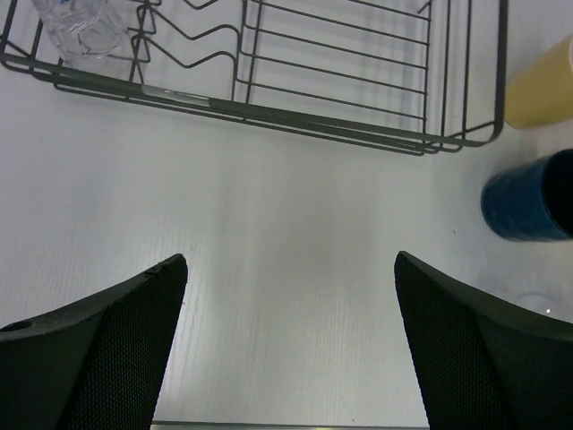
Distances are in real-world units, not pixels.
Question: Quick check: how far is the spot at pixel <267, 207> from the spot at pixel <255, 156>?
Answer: Roughly 5.4 centimetres

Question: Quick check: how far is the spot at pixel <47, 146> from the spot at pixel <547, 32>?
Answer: Roughly 60.2 centimetres

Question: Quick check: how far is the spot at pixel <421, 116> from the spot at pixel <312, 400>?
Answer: Roughly 32.6 centimetres

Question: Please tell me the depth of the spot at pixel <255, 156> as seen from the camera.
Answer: Roughly 35.8 centimetres

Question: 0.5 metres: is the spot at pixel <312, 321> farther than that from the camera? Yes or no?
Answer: No

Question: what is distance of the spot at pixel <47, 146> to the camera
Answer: Roughly 32.3 centimetres

